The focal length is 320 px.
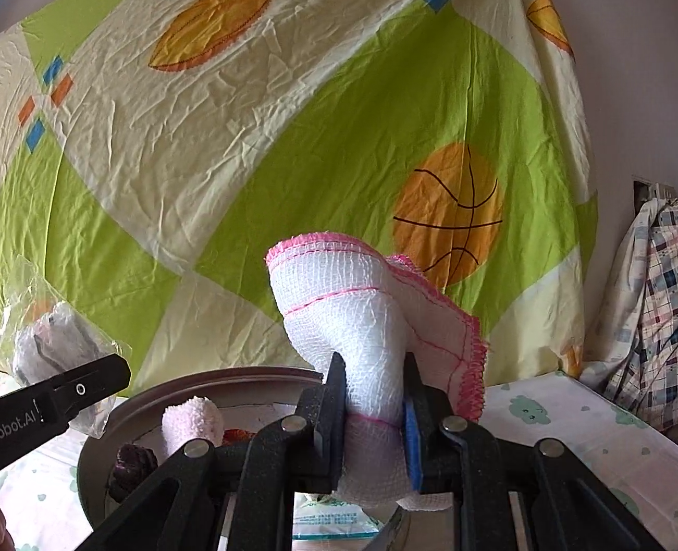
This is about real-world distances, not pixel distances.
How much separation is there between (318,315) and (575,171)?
389mm

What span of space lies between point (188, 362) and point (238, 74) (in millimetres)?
337

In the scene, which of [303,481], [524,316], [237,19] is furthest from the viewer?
[524,316]

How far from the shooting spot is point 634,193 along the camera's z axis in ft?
1.203

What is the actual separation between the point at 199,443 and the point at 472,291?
34.3cm

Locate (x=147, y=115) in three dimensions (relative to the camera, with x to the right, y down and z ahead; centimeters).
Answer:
(-21.7, -17.6, 27.7)

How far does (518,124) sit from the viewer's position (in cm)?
31.4

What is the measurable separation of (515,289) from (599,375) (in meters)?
0.205

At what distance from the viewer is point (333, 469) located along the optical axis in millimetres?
69

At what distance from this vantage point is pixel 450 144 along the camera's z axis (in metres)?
0.321

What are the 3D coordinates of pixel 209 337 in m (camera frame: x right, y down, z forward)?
(-0.156, 0.073, 0.355)

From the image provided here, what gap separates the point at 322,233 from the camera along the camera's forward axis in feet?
0.432

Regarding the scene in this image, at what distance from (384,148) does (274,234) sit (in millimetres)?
151

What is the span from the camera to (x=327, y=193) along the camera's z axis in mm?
334

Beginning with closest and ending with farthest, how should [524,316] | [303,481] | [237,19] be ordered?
[303,481] < [237,19] < [524,316]

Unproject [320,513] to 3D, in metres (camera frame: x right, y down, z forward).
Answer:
(-0.014, 0.136, 0.147)

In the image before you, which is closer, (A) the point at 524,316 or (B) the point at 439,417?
(B) the point at 439,417

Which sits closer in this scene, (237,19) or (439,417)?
(439,417)

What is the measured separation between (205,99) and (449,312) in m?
0.318

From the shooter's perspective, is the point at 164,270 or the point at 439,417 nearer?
the point at 439,417

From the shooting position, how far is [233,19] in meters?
0.267

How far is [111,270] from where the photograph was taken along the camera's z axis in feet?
1.000

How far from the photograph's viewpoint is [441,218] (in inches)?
13.14
